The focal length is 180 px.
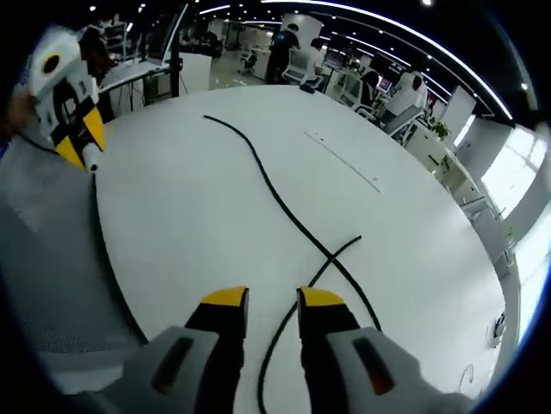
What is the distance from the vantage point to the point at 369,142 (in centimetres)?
64.0

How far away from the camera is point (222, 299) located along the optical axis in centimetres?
8.9

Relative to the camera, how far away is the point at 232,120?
0.48 meters

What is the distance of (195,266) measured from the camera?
22.7 centimetres

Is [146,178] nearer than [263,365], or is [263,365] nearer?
[263,365]

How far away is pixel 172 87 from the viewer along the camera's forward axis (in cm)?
56.5

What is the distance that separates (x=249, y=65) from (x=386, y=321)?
4.89 meters

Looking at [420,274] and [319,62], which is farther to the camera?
[319,62]

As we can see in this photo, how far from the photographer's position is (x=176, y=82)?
55.4cm

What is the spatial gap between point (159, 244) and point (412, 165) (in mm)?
976

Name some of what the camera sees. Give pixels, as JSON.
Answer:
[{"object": "cable", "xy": [277, 198]}]

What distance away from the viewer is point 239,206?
1.002ft

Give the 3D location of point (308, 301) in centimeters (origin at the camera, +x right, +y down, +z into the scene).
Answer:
(1.7, 4.8, 8.5)

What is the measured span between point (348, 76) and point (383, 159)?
240.3 centimetres

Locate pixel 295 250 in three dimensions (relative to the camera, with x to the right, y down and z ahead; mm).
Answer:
(31, 65, 279)

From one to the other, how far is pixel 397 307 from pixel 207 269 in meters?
0.33

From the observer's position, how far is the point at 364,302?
0.796 feet
